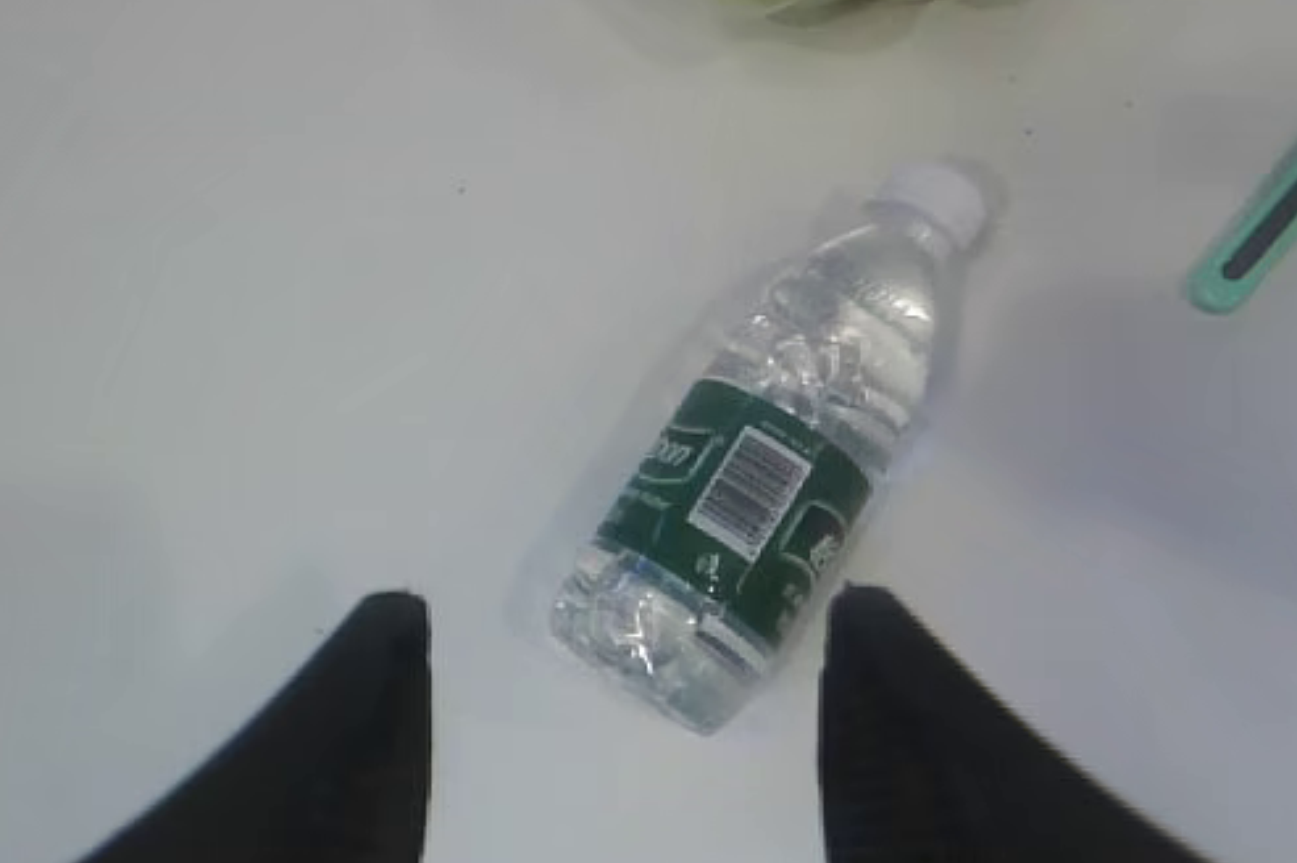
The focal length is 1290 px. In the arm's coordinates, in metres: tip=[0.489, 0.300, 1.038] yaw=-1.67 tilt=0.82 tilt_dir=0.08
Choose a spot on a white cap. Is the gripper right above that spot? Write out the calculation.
White cap: at (945, 193)
Going straight down, the gripper lands at: (791, 856)
Gap right in the image ≈ 0.058 m
Gap up in the image ≈ 0.180 m
Image right, in the arm's axes = (cos(yaw), sin(yaw)) = (cos(-1.67), sin(-1.67)) = (-0.099, -0.995)
Image up, in the arm's axes = (-sin(yaw), cos(yaw)) = (0.995, -0.099)
Move = gap right × image right + gap up × image up = 0.058 × (-0.099, -0.995) + 0.180 × (0.995, -0.099) = (0.173, -0.076) m
Target = tip + move = (0.489, 0.300) + (0.173, -0.076) = (0.662, 0.224) m
Length of the move = √(0.173² + (-0.076)²) = 0.189 m
Lined up (within 0.02 m)? 0.189 ≥ 0.02, so no
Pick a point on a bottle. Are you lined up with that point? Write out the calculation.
Bottle: at (740, 509)
Going straight down, the gripper lands at: (791, 856)
Gap right in the image ≈ -0.005 m
Gap up in the image ≈ 0.081 m
Image right, in the arm's axes = (cos(yaw), sin(yaw)) = (cos(-1.67), sin(-1.67)) = (-0.099, -0.995)
Image up, in the arm's axes = (-sin(yaw), cos(yaw)) = (0.995, -0.099)
Move = gap right × image right + gap up × image up = -0.005 × (-0.099, -0.995) + 0.081 × (0.995, -0.099) = (0.081, -0.003) m
Target = tip + move = (0.489, 0.300) + (0.081, -0.003) = (0.570, 0.297) m
Length of the move = √(0.081² + (-0.003)²) = 0.081 m
Lined up (within 0.02 m)? 0.081 ≥ 0.02, so no
